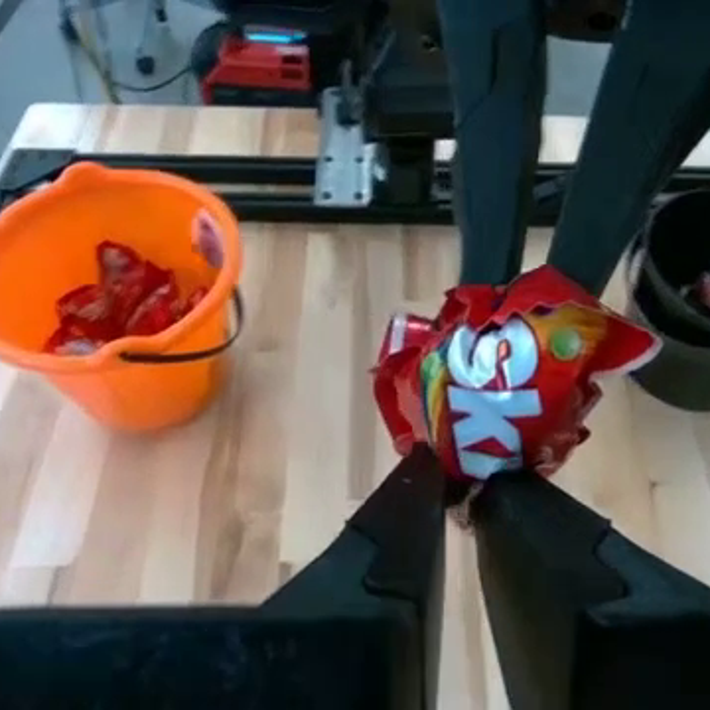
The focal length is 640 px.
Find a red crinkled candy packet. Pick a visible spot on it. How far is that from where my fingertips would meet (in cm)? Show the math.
Where the fingertips would meet: pixel (461, 472), depth ≈ 11.0 cm
Red crinkled candy packet: pixel (486, 371), depth ≈ 9.2 cm
Ahead = object depth - fingertip depth = 9.2 - 11.0 = -1.8 cm
Right of the fingertips ≈ 0.2 cm
Down from the fingertips ≈ -1.8 cm
Total distance = √(ahead² + right² + down²) = √((-1.8)² + 0.2² + (-1.8)²) = 2.6 cm
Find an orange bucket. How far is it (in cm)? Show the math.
Pixel: (144, 383)
Edges: (2, 213), (226, 349)
Size in pixels = √((226 - 2)² + (349 - 213)²) = 262 px
True size ≈ 17.4 cm
Depth = focal length · true size / size in pixels = 640 · 17.4 / 262 = 42.5 cm
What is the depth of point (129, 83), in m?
2.157
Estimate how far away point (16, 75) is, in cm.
225.4
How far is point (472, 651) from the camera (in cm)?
39.6
